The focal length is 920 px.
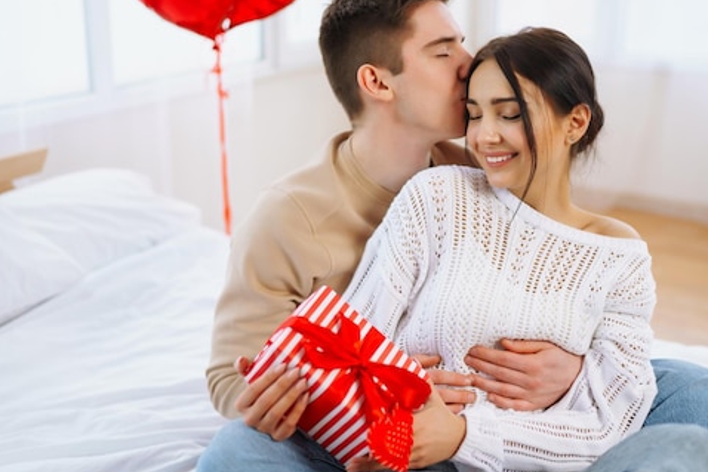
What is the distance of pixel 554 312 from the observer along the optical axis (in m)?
1.35

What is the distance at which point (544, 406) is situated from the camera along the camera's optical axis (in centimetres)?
135

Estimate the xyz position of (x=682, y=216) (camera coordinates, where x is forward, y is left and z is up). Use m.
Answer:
(3.91, -1.41, 0.08)

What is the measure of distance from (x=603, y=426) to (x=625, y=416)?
0.04 metres

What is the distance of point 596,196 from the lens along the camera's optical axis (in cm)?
398

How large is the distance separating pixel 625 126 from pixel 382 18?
8.42 ft

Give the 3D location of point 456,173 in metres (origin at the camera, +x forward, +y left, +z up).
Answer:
(1.48, -0.17, 0.10)

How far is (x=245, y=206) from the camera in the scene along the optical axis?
10.9ft

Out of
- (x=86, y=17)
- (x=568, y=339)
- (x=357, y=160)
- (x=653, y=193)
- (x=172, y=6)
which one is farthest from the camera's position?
(x=653, y=193)

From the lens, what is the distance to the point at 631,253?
4.52ft

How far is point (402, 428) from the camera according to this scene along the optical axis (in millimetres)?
1166

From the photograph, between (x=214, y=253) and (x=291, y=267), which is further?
(x=214, y=253)

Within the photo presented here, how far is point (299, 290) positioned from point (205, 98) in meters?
1.62

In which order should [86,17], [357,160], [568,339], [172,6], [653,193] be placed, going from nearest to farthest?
[568,339] < [357,160] < [172,6] < [86,17] < [653,193]

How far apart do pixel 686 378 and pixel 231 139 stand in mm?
1978

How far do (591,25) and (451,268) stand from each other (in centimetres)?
278

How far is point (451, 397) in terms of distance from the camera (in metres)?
1.31

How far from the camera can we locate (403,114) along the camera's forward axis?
1.57 meters

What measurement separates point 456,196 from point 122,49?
1643 millimetres

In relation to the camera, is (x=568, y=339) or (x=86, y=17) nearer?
(x=568, y=339)

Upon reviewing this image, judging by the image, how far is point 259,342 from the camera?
4.72ft

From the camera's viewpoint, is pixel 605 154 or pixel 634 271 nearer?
pixel 634 271

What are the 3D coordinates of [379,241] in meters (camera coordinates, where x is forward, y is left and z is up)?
(1.45, -0.04, -0.01)
